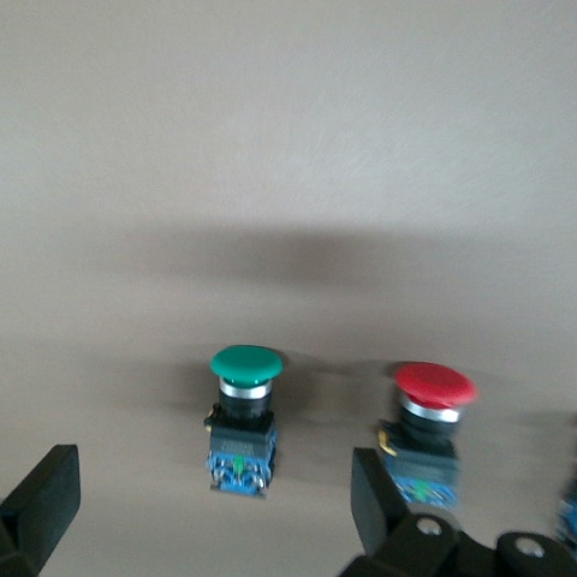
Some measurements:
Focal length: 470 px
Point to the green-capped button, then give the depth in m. (x=245, y=414), 0.251 metres
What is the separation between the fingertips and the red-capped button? 0.122 metres
